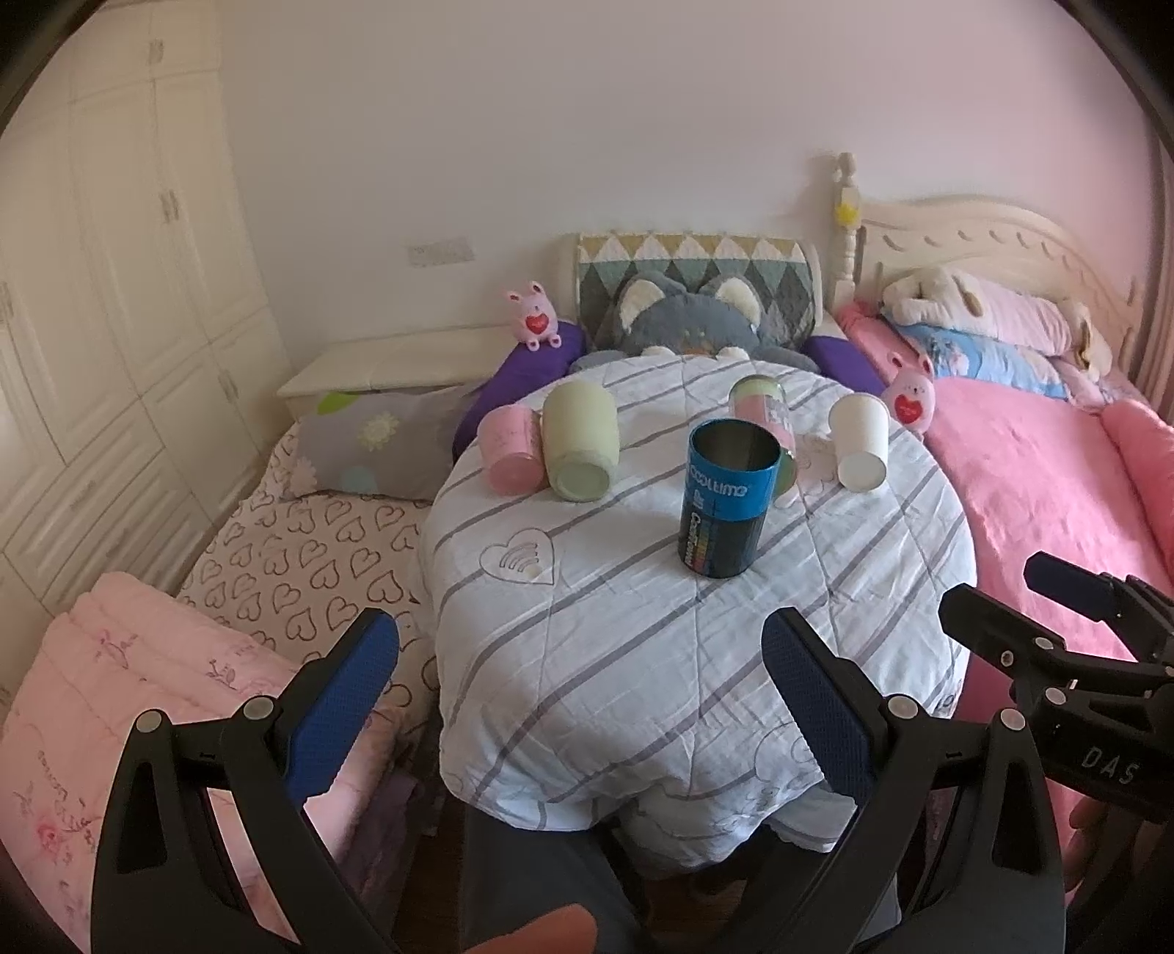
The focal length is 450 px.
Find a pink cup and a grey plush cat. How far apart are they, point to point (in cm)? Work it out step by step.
Pink cup: at (507, 432), depth: about 42.5 cm
Grey plush cat: at (654, 316), depth: about 106.2 cm
Gap across the image: about 44.8 cm
Depth gap = 106.2 - 42.5 = 63.7 cm
Distance = sqrt(gap across the image^2 + depth gap^2) = sqrt(44.8^2 + 63.7^2) = 77.9 cm
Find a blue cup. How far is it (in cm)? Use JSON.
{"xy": [715, 528], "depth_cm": 30.7}
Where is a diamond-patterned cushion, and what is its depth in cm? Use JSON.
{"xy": [776, 266], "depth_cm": 105.7}
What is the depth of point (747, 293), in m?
1.030
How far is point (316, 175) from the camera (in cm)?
122.6
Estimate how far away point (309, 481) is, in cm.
117.1
